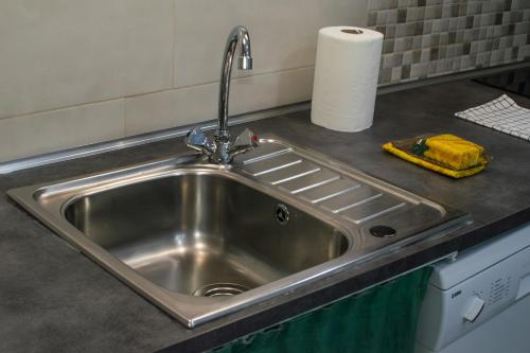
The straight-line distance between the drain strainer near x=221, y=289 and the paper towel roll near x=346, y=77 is 0.48 m.
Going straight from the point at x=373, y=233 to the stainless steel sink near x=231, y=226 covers 0.33 m.
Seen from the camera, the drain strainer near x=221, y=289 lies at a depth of 2.29 m.
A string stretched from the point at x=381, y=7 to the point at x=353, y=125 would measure 0.34 m.
